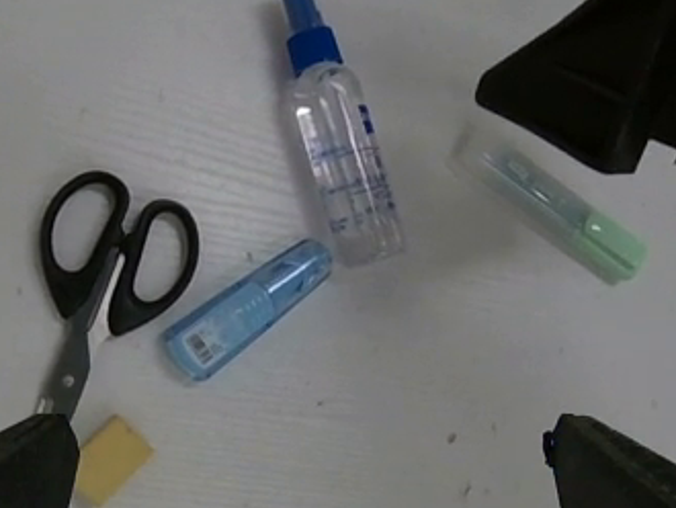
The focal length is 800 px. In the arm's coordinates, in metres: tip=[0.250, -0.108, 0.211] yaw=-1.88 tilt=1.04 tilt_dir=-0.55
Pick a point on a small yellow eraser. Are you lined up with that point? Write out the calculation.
Small yellow eraser: at (117, 449)
Spot straight below the gripper: (150, 429)
Error right in the image ≈ -0.014 m
Error up in the image ≈ -0.008 m
Image right, in the arm's axes = (cos(yaw), sin(yaw)) = (cos(-1.88), sin(-1.88)) = (-0.304, -0.953)
Image up, in the arm's axes = (-sin(yaw), cos(yaw)) = (0.953, -0.304)
Move = error right · image right + error up · image up = -0.014 · (-0.304, -0.953) + (-0.008) · (0.953, -0.304) = (-0.003, 0.016) m
New position = tip + move = (0.250, -0.108) + (-0.003, 0.016) = (0.247, -0.092) m
Distance to move = √((-0.003)² + 0.016²) = 0.016 m
Lined up (within 0.02 m)? 0.016 < 0.02, so yes
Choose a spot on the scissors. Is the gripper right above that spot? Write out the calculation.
Scissors: at (80, 291)
Spot straight below the gripper: (150, 429)
Error right in the image ≈ -0.029 m
Error up in the image ≈ 0.056 m
Image right, in the arm's axes = (cos(yaw), sin(yaw)) = (cos(-1.88), sin(-1.88)) = (-0.304, -0.953)
Image up, in the arm's axes = (-sin(yaw), cos(yaw)) = (0.953, -0.304)
Move = error right · image right + error up · image up = -0.029 · (-0.304, -0.953) + 0.056 · (0.953, -0.304) = (0.062, 0.011) m
New position = tip + move = (0.250, -0.108) + (0.062, 0.011) = (0.312, -0.097) m
Distance to move = √(0.062² + 0.011²) = 0.063 m
Lined up (within 0.02 m)? 0.063 ≥ 0.02, so no
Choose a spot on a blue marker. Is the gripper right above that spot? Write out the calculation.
Blue marker: at (218, 332)
Spot straight below the gripper: (150, 429)
Error right in the image ≈ 0.026 m
Error up in the image ≈ 0.041 m
Image right, in the arm's axes = (cos(yaw), sin(yaw)) = (cos(-1.88), sin(-1.88)) = (-0.304, -0.953)
Image up, in the arm's axes = (-sin(yaw), cos(yaw)) = (0.953, -0.304)
Move = error right · image right + error up · image up = 0.026 · (-0.304, -0.953) + 0.041 · (0.953, -0.304) = (0.031, -0.037) m
New position = tip + move = (0.250, -0.108) + (0.031, -0.037) = (0.281, -0.145) m
Distance to move = √(0.031² + (-0.037)²) = 0.048 m
Lined up (within 0.02 m)? 0.048 ≥ 0.02, so no
